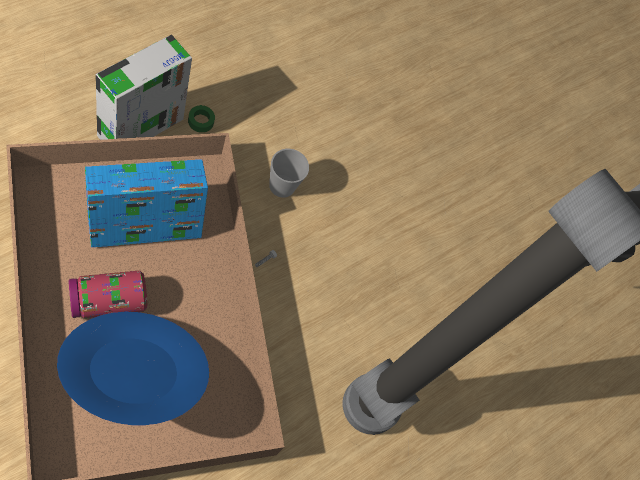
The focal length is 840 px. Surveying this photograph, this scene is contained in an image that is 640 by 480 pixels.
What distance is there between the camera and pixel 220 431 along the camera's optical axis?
4.719ft

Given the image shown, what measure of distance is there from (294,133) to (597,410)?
810mm

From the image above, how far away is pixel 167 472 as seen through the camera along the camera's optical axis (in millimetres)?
1384

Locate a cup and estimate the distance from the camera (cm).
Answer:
(287, 170), 165.9 cm

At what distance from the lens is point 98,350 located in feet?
4.522

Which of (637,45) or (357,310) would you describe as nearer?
(357,310)

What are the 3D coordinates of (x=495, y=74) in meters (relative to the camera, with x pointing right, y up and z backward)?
(0.399, 0.377, -1.909)

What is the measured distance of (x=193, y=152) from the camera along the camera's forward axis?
5.358ft

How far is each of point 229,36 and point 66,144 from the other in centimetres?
46.0

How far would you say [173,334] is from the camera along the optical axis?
1.439 m

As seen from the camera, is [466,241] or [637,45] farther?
[637,45]

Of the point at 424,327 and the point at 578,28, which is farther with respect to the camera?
the point at 578,28

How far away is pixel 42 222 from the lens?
1.521 m

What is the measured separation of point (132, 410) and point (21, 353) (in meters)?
0.212

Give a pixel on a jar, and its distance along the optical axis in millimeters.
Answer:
[107,294], 1419 millimeters

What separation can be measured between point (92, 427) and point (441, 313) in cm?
67.9

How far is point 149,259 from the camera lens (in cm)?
153.7

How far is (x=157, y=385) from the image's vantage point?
1.356 metres

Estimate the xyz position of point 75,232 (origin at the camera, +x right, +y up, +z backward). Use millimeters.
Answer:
(-445, 14, -1527)
